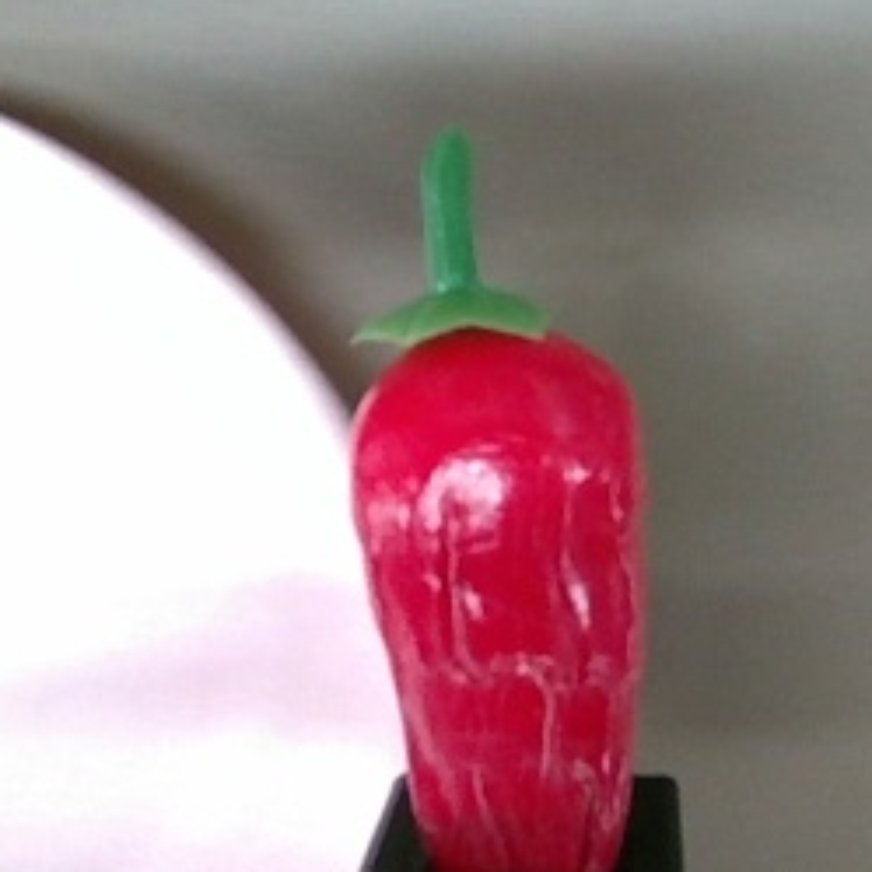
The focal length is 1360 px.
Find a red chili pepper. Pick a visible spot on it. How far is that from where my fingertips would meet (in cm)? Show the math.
Where the fingertips would meet: at (531, 857), depth ≈ 16.4 cm
Red chili pepper: at (502, 485), depth ≈ 12.4 cm
Ahead = object depth - fingertip depth = 12.4 - 16.4 = -4.0 cm
Right of the fingertips ≈ 0.0 cm
Down from the fingertips ≈ -4.9 cm
Straight-line distance = √(ahead² + right² + down²) = √((-4.0)² + 0.0² + (-4.9)²) = 6.3 cm
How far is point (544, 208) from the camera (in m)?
0.21
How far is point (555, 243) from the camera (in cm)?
21.7
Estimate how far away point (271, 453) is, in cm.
20.7
